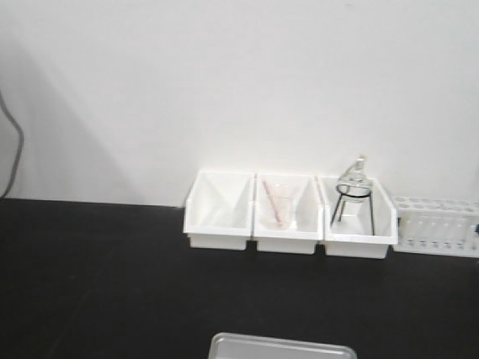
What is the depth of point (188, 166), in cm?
114.8
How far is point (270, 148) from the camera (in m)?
1.098
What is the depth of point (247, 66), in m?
1.022
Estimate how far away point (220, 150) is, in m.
1.122
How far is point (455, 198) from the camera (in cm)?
107.8
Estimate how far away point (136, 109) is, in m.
1.097
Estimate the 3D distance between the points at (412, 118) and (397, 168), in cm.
13.2
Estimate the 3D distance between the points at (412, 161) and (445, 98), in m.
0.170
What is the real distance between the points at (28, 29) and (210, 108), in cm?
50.4
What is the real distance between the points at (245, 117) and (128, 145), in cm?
33.3
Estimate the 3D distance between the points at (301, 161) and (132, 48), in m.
0.521
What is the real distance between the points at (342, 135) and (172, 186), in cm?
48.1
